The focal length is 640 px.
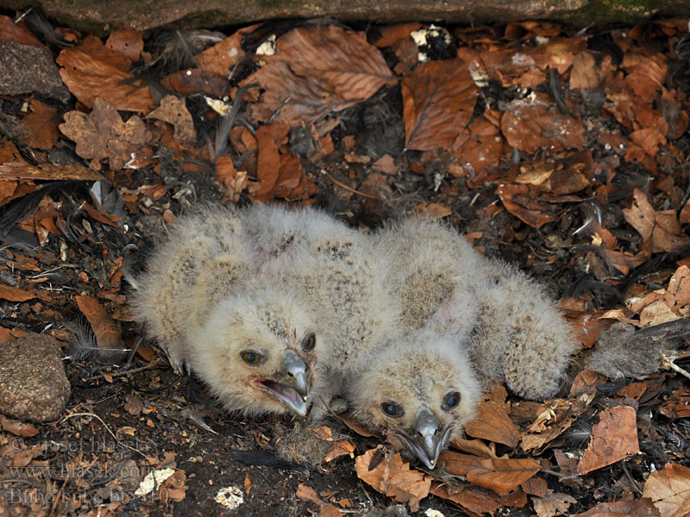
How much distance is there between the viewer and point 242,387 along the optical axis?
3.21 metres

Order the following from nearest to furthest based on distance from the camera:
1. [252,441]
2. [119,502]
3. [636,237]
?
[119,502], [252,441], [636,237]

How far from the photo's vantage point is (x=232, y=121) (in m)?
4.09

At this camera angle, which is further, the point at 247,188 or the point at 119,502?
the point at 247,188

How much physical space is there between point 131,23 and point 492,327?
9.14 feet

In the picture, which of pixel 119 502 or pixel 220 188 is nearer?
pixel 119 502

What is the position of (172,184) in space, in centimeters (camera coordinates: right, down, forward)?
(-107, -46, 394)

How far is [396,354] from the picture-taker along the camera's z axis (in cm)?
335

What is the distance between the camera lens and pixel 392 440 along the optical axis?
10.6 ft

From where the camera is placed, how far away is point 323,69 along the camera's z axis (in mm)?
4215

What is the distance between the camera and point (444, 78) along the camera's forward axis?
4273 millimetres

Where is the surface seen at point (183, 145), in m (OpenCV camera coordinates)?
(-1.03, -0.72, 4.05)

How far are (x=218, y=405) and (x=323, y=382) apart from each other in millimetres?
580

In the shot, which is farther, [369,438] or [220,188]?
[220,188]

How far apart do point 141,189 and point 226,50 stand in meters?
1.06

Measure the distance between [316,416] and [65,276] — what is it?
5.12 ft

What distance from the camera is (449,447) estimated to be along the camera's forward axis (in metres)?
3.38

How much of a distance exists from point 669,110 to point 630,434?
91.9 inches

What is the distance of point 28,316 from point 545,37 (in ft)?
11.9

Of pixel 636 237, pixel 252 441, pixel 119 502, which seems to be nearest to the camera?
pixel 119 502

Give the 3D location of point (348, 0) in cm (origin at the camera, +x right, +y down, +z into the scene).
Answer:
(2, -161, 396)

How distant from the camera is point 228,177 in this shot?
4098 mm

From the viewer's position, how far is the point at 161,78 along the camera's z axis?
4.04 m
